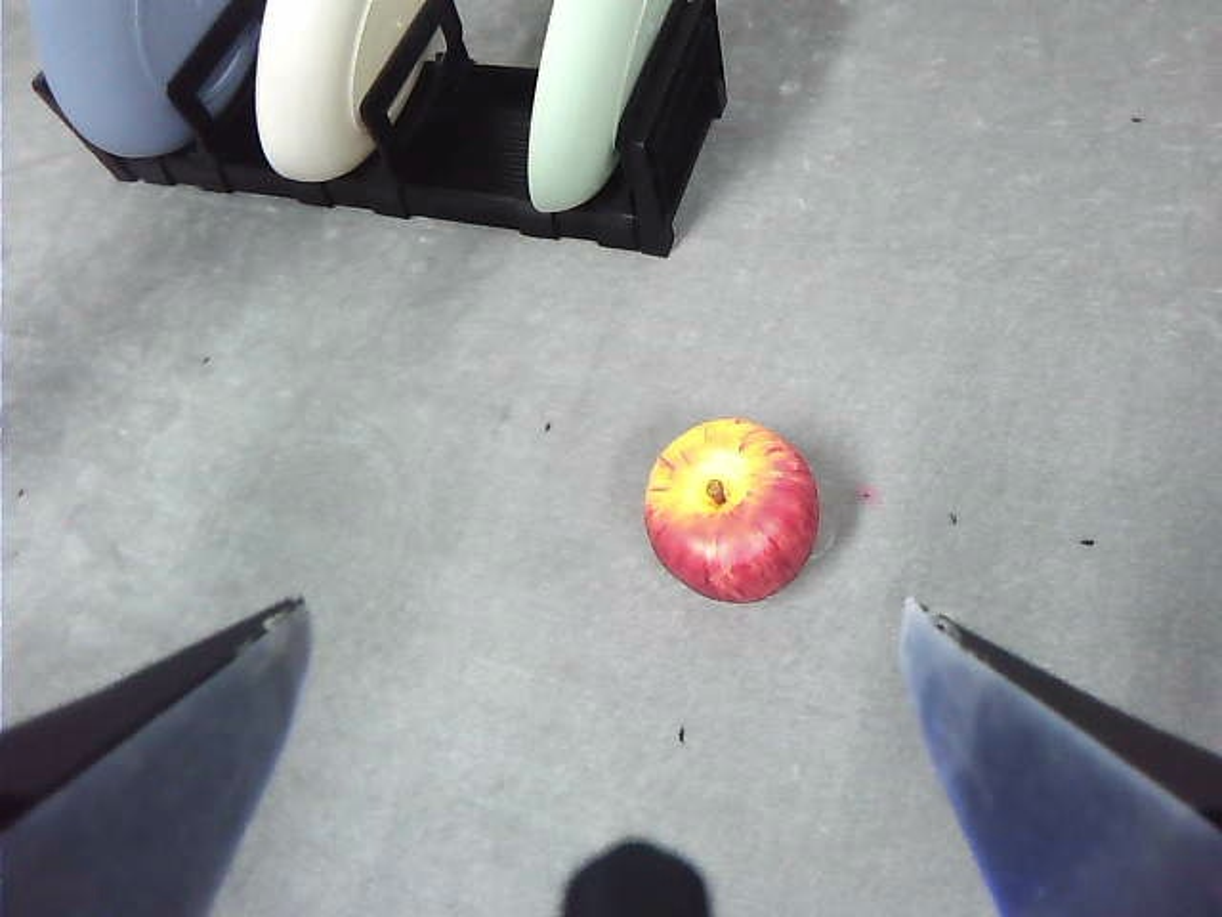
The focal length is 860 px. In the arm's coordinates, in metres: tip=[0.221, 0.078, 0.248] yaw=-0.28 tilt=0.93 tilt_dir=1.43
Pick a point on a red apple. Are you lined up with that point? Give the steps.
Red apple: at (736, 511)
Going straight down, the gripper lands at: (726, 837)
Offset right in the image ≈ 0.014 m
Offset up in the image ≈ 0.107 m
Image right, in the arm's axes = (cos(yaw), sin(yaw)) = (cos(-0.28), sin(-0.28)) = (0.961, -0.276)
Image up, in the arm's axes = (-sin(yaw), cos(yaw)) = (0.276, 0.961)
Move = offset right × image right + offset up × image up = 0.014 × (0.961, -0.276) + 0.107 × (0.276, 0.961) = (0.043, 0.099) m
New position = tip + move = (0.221, 0.078) + (0.043, 0.099) = (0.264, 0.177) m
Length of the move = √(0.043² + 0.099²) = 0.108 m
Lined up (within 0.02 m)? 0.108 ≥ 0.02, so no
